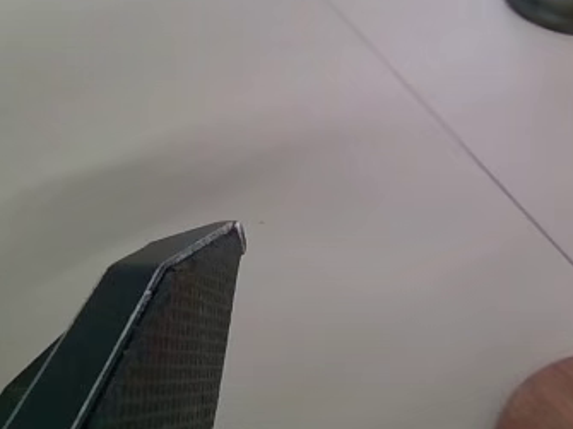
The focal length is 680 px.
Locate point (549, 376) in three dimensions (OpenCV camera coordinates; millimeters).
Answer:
(142, 88, 351)

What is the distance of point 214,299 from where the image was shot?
9.2 centimetres

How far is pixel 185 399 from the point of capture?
81mm

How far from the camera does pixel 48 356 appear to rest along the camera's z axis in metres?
0.070

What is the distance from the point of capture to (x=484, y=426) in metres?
0.348

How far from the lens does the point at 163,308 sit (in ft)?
0.247

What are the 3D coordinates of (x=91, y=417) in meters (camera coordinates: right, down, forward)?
(-0.017, 0.018, 0.062)

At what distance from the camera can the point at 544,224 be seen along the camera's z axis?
44.6 centimetres

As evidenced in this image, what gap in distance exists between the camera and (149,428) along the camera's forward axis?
0.071 metres

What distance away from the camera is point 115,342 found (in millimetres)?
68

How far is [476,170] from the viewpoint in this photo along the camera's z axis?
489 mm
